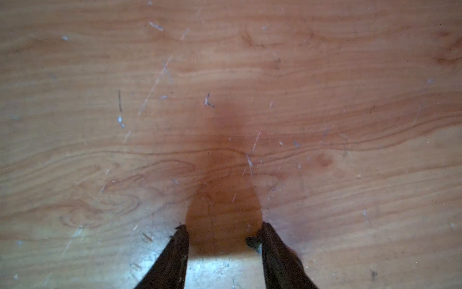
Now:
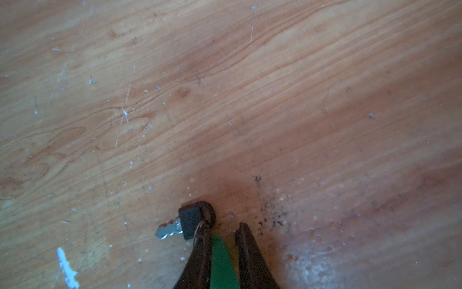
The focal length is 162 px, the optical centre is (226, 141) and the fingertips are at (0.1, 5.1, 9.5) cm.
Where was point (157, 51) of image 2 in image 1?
[305, 92]
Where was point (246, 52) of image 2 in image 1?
[404, 136]
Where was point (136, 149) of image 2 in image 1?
[257, 211]
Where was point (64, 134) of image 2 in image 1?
[163, 164]
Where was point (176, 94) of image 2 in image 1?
[316, 159]
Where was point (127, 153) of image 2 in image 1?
[246, 213]
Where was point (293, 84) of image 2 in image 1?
[436, 190]
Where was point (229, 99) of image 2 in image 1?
[371, 185]
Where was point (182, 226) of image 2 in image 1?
out of view
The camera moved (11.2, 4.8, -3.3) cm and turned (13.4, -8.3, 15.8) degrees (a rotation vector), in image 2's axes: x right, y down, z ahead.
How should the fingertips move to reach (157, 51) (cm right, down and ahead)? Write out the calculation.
Same point in image 1: (305, 92)
Lens distortion: small
Corrected for the turn = (305, 92) rotated by (-13.4, 8.3, -15.8) degrees = (318, 106)
Disparity in x = 318 - 157 = 161 px
Pixels from centre = 318 - 226 = 92 px
Depth = (focal length * move right - pixels from centre * move ahead) / disparity = (162 * 11.2 - 92 * (-3.3)) / 161 = (1814.4 - (-303.6)) / 161 = 2118 / 161 = 13.2 cm
Right of the camera ~ -5.5 cm
Down from the camera ~ -6.9 cm
Offset = (right, down, depth) - fingertips = (-5.5, -6.9, 13.2) - (0.1, 5.1, 9.5) = (-5.6, -12.0, 3.7) cm
Would the fingertips close on that exact spot? no
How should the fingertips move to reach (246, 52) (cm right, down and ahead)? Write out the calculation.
Same point in image 1: (404, 136)
Lens distortion: small
Corrected for the turn = (404, 136) rotated by (-13.4, 8.3, -15.8) degrees = (457, 115)
Disparity in x = 457 - 246 = 211 px
Pixels from centre = 457 - 226 = 231 px
Depth = (focal length * move right - pixels from centre * move ahead) / disparity = (162 * 11.2 - 231 * (-3.3)) / 211 = (1814.4 - (-762.3)) / 211 = 2576.7 / 211 = 12.2 cm
Right of the camera ~ 1.5 cm
Down from the camera ~ -6.2 cm
Offset = (right, down, depth) - fingertips = (1.5, -6.2, 12.2) - (0.1, 5.1, 9.5) = (1.4, -11.3, 2.7) cm
Would the fingertips close on that exact spot? no
